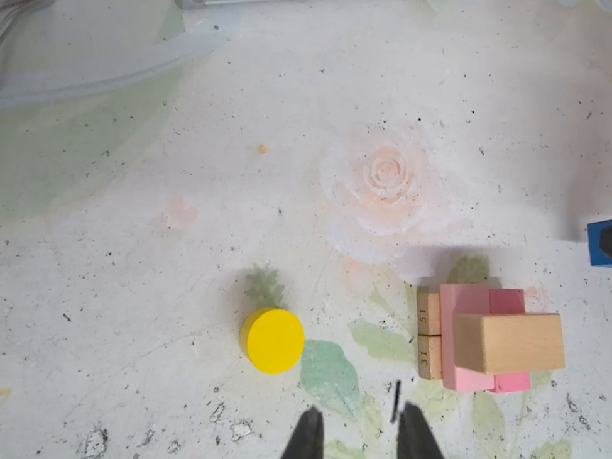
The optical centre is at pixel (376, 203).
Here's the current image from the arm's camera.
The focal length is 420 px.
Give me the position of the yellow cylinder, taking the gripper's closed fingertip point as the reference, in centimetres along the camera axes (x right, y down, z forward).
-4.6, 1.6, 12.5
